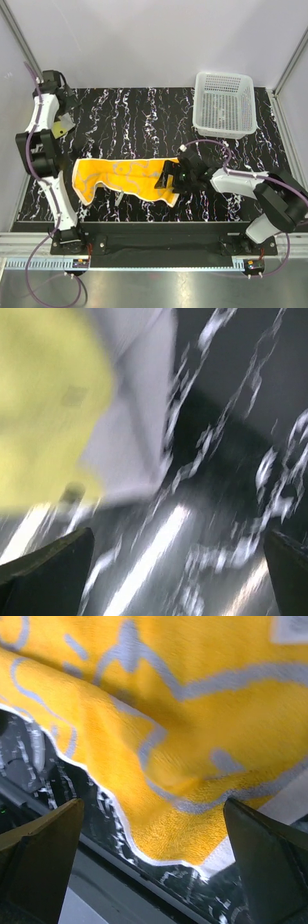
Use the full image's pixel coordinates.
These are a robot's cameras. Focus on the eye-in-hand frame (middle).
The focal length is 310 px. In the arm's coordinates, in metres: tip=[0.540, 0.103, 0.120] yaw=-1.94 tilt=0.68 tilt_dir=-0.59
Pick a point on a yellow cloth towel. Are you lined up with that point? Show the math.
Yellow cloth towel: pixel (17, 417)
Where the gripper would land if lowered straight down: (157, 496)
Error right in the image ≈ -0.090 m
Error up in the image ≈ 0.060 m
Image right, in the arm's axes = (cos(yaw), sin(yaw)) = (cos(-1.94), sin(-1.94)) = (-0.361, -0.933)
Image up, in the arm's axes = (-sin(yaw), cos(yaw)) = (0.933, -0.361)
Move = error right · image right + error up · image up = -0.090 · (-0.361, -0.933) + 0.060 · (0.933, -0.361) = (0.088, 0.062) m
Target = tip + move = (0.540, 0.103) + (0.088, 0.062) = (0.628, 0.165) m
Distance to move = √(0.088² + 0.062²) = 0.108 m
Lined up (within 0.02 m)? 0.108 ≥ 0.02, so no
